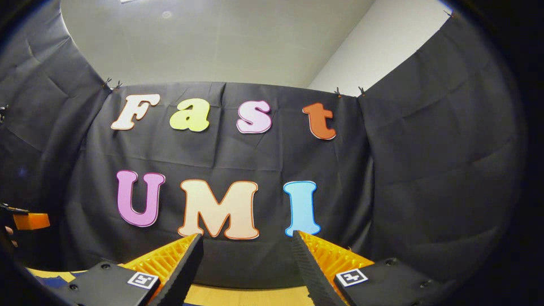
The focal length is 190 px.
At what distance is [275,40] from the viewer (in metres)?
1.28

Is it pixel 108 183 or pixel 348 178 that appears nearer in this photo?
pixel 108 183

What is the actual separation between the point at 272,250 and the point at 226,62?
5.624ft

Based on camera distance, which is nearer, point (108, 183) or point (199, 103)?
point (108, 183)

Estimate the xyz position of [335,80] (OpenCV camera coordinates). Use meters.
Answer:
(0.569, -0.707, 1.391)

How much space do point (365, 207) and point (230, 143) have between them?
673mm

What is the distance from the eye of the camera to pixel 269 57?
1478 millimetres

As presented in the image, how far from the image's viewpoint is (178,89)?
70.7 cm

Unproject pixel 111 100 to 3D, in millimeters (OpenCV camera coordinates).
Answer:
(-776, -299, 585)

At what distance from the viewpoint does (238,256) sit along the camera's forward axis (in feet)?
1.80

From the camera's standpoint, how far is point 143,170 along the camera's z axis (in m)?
0.54

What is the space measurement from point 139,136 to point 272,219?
641mm

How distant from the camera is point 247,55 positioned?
1.42m

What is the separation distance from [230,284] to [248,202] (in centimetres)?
41.6

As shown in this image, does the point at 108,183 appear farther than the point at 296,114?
No

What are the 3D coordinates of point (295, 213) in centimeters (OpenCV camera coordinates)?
(9.1, 25.5, 63.5)

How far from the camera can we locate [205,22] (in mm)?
997

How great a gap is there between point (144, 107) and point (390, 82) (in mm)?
1150

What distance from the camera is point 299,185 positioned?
2.205 ft

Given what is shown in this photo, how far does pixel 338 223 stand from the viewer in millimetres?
665

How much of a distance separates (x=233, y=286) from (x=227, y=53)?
1.87 metres
